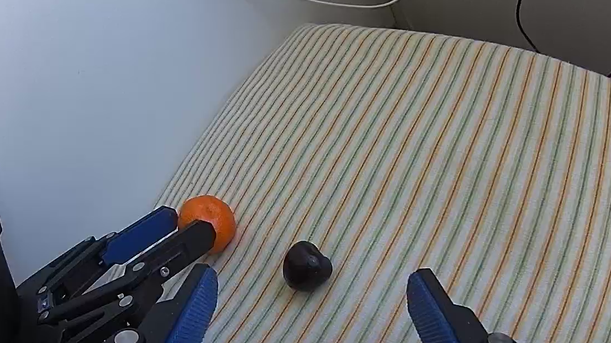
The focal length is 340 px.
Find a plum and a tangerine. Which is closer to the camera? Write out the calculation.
Plum: at (306, 265), depth ≈ 15.6 cm
Tangerine: at (212, 216), depth ≈ 19.3 cm
Compare the depths: 15.6 < 19.3
Closer: plum
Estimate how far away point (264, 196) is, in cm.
20.7
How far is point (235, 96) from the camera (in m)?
0.284
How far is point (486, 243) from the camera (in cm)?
13.2
